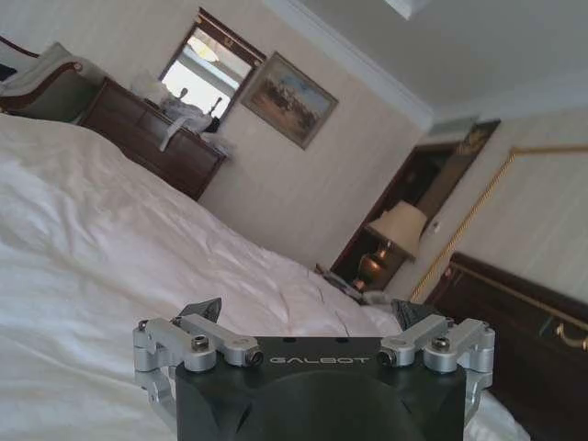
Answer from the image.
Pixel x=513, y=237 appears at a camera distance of 1.98m.
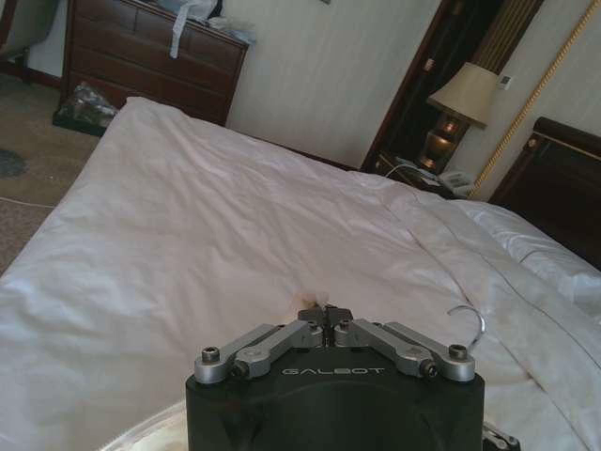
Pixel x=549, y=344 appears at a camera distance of 0.92m.
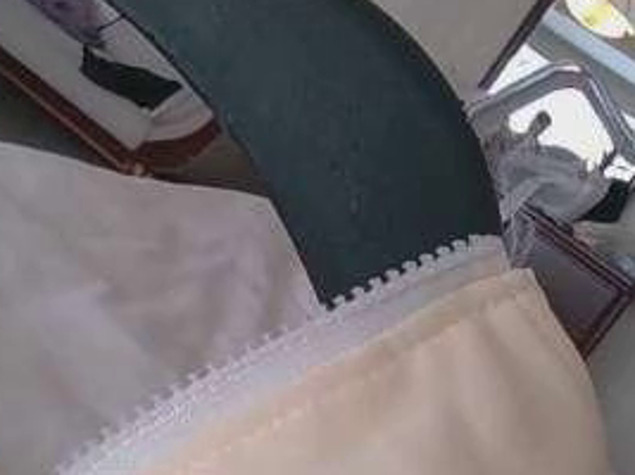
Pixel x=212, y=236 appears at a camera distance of 1.23m.
